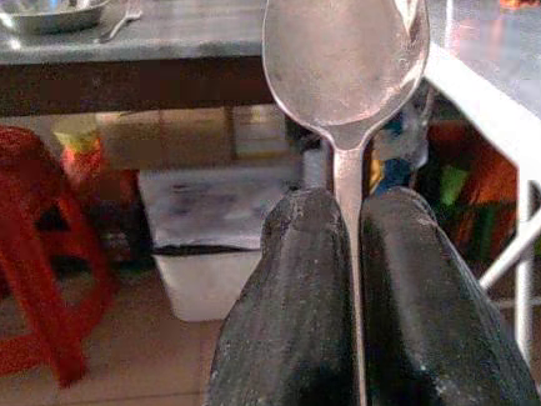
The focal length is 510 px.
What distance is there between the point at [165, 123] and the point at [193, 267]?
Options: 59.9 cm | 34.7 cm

34.7 cm

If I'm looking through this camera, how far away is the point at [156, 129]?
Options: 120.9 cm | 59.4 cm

120.9 cm

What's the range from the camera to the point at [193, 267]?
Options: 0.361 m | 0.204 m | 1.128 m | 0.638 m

1.128 m

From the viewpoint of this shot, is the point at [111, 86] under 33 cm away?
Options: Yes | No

No

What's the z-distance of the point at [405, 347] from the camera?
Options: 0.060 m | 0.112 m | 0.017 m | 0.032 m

0.060 m

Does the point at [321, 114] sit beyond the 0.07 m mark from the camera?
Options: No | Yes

Yes

